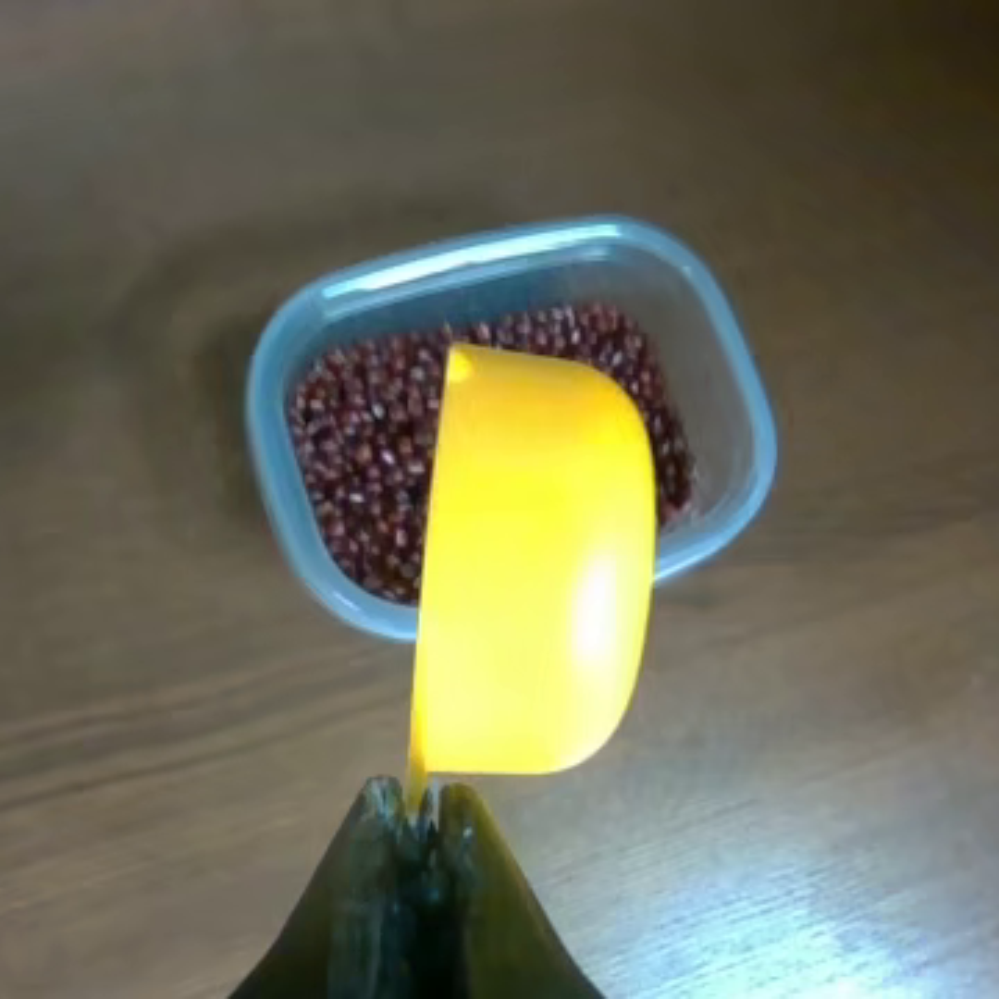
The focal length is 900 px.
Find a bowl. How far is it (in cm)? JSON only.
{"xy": [600, 259], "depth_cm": 30.4}
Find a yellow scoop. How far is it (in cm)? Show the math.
Location: (539, 511)
Opposite edges: (519, 773), (557, 362)
Size in the image = √((557 − 519)² + (773 − 362)²) = 413 px
Physical size ≈ 4.6 cm
Depth = focal length × physical size ÷ size in the image = 900 × 4.6 ÷ 413 = 10.0 cm
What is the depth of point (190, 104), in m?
0.366
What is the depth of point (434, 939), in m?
0.074
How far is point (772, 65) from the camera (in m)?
0.424
